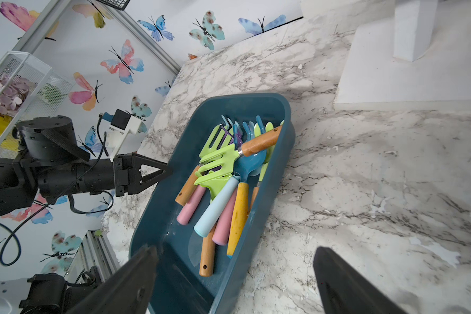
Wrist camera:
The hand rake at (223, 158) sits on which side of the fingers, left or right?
For the hand rake at (223, 158), it's left.
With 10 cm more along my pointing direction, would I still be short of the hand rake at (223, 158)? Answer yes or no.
yes
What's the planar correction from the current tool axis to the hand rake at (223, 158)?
Move the gripper 1.6 cm left and 6.1 cm down.
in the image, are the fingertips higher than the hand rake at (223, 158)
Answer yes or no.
No.
